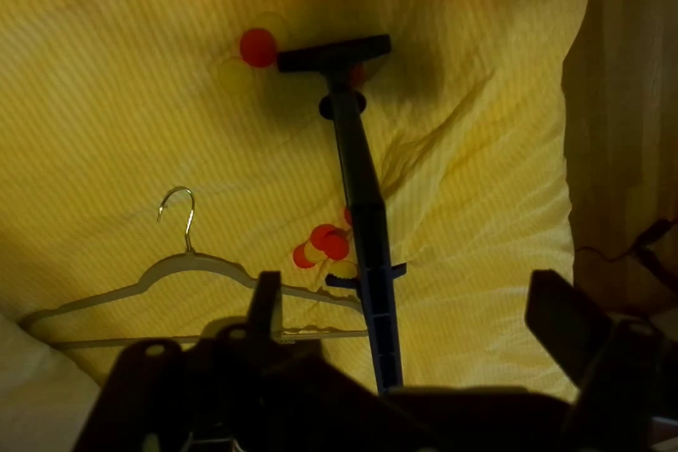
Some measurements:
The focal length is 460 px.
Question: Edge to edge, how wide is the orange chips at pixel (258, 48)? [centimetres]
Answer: 3.2 cm

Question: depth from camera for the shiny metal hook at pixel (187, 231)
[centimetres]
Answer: 48.5 cm

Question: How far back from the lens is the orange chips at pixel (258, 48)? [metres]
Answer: 0.391 m

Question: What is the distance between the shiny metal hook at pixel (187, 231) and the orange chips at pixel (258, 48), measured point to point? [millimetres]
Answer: 202 mm

